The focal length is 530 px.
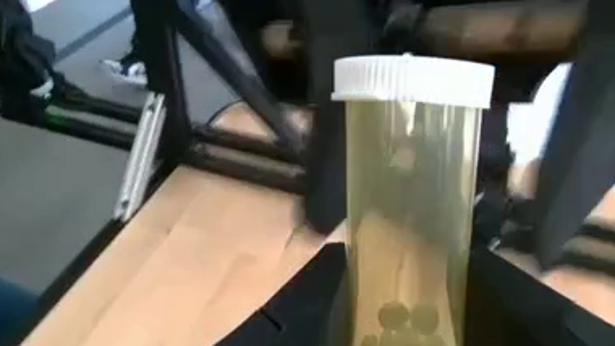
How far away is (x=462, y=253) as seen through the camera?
0.298 feet

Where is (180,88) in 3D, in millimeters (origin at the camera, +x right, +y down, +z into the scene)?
(-146, -99, 628)

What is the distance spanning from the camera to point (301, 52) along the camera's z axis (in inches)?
6.81

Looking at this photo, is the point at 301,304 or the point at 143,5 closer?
the point at 301,304

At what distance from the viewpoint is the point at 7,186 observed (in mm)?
1829

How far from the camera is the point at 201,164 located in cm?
68.9

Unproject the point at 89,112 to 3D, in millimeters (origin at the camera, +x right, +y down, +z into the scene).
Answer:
(-303, -85, 766)

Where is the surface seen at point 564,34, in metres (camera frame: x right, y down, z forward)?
(0.071, -0.038, 0.139)

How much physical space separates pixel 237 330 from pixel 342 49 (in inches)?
4.21

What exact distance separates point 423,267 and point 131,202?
1.940 feet

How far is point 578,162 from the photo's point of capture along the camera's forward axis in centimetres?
10.6

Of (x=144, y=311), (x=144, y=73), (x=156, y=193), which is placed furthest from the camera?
(x=156, y=193)

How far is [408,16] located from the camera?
0.512ft

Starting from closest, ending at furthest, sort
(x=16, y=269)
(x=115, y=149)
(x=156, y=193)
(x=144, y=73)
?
1. (x=144, y=73)
2. (x=156, y=193)
3. (x=115, y=149)
4. (x=16, y=269)

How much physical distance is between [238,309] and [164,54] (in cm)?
28.8

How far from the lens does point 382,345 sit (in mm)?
90

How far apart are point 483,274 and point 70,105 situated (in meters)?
0.784

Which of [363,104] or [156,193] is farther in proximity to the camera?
[156,193]

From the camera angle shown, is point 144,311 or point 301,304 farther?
point 144,311

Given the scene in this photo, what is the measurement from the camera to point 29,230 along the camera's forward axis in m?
1.687

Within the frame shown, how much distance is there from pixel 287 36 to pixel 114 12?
3.013m

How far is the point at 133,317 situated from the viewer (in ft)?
1.742

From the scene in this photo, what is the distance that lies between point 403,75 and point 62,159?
2.056m
